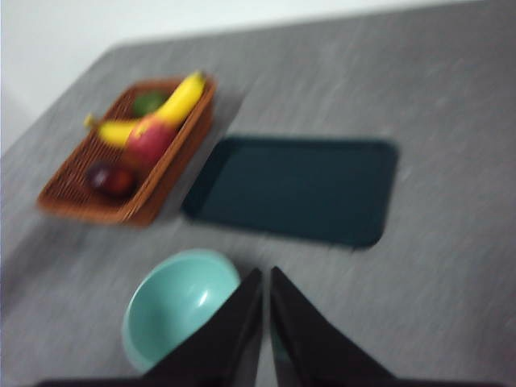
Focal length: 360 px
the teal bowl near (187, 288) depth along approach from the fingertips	23.9 cm
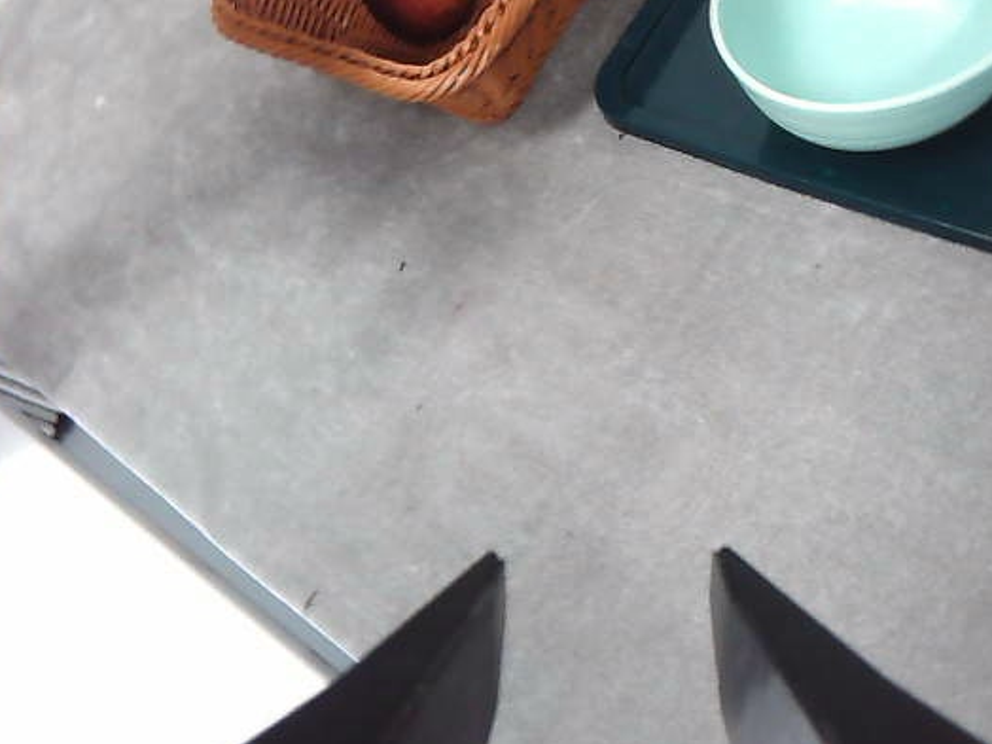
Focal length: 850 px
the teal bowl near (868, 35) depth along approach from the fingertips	28.9 cm
